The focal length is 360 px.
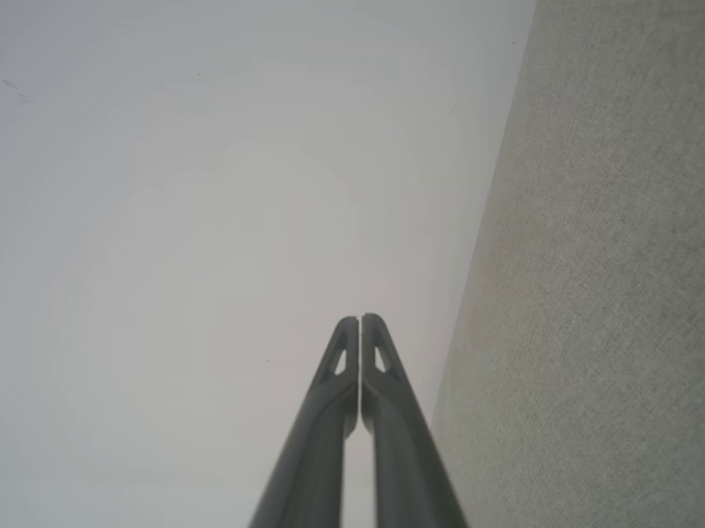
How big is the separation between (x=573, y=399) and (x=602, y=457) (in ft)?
0.11

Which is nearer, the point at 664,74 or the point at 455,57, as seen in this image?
the point at 664,74

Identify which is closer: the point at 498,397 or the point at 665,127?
the point at 665,127

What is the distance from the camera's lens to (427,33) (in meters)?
0.47

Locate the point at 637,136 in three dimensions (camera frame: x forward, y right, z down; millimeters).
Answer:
(173, 139, -62)

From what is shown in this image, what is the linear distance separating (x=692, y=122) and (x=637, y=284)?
7.3 centimetres

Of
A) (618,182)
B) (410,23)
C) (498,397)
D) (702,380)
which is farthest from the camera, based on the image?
(410,23)

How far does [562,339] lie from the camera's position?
0.23 meters

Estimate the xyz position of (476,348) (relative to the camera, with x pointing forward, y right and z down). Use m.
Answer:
(0.385, 0.132, 0.090)

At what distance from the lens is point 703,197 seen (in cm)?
13.7

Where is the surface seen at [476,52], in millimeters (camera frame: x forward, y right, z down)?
(477, 165, -283)

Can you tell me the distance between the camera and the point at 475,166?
0.55 meters

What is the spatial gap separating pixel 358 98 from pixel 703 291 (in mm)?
450

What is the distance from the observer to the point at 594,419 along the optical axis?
0.642 feet

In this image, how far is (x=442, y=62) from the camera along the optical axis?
1.586 ft

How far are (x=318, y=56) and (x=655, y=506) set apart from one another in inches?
20.75

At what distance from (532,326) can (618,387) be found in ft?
0.29

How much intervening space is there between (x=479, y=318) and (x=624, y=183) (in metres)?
0.23

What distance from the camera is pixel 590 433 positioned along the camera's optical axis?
0.20m

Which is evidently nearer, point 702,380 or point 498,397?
point 702,380

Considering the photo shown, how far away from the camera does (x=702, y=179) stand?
5.43 inches

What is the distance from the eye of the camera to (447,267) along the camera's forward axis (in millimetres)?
615

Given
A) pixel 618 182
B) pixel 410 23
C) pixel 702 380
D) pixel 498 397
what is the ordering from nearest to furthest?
pixel 702 380
pixel 618 182
pixel 498 397
pixel 410 23
